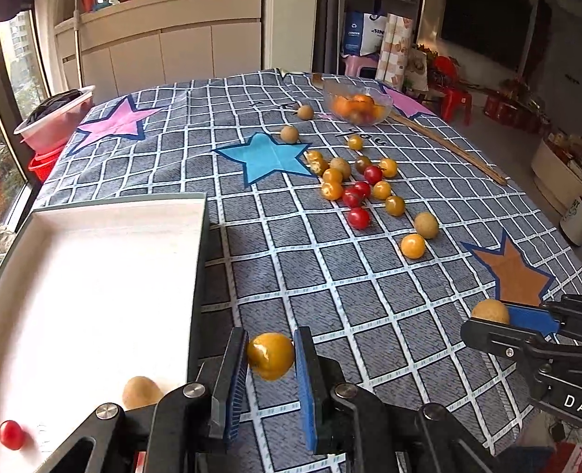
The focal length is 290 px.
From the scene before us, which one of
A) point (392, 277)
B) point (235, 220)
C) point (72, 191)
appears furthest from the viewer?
point (72, 191)

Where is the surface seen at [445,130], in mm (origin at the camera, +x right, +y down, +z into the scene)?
(316, -221, 501)

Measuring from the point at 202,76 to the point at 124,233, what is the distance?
1.570 m

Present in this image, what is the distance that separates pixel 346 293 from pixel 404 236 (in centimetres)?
10.0

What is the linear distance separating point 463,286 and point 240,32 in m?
1.702

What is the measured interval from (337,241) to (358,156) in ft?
0.568

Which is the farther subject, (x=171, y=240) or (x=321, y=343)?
(x=171, y=240)

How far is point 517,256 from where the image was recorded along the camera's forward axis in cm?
27.8

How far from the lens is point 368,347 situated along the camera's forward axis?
0.641ft

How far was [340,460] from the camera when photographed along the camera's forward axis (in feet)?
0.448

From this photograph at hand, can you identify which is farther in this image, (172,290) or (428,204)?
(428,204)

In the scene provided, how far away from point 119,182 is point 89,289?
0.541ft

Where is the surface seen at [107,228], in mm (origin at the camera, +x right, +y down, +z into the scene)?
(-187, -12, 252)

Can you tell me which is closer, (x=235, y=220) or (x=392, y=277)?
(x=392, y=277)

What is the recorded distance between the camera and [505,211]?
343 mm

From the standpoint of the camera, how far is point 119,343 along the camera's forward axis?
173 millimetres

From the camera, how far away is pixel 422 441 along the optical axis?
5.5cm

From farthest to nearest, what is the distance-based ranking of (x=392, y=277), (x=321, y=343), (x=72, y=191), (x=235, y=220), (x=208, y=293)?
1. (x=72, y=191)
2. (x=235, y=220)
3. (x=392, y=277)
4. (x=208, y=293)
5. (x=321, y=343)

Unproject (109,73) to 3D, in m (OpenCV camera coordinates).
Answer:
(-0.985, -0.947, 1.190)

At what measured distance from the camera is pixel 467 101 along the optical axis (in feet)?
6.522

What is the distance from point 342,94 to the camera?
1.541ft

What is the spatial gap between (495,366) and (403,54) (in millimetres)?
1839

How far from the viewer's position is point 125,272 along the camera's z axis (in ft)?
0.715
